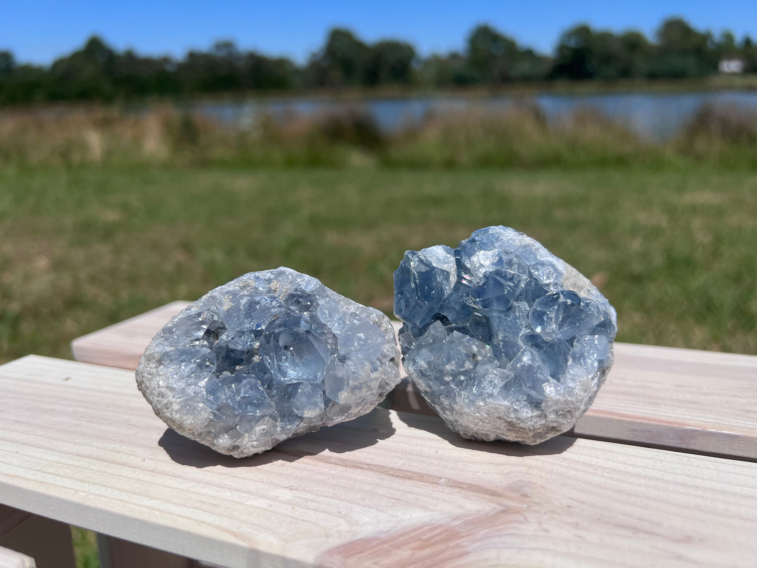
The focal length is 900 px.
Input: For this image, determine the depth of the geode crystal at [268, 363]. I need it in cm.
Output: 34.8 cm.
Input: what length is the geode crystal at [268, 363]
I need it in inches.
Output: 3.9 in.
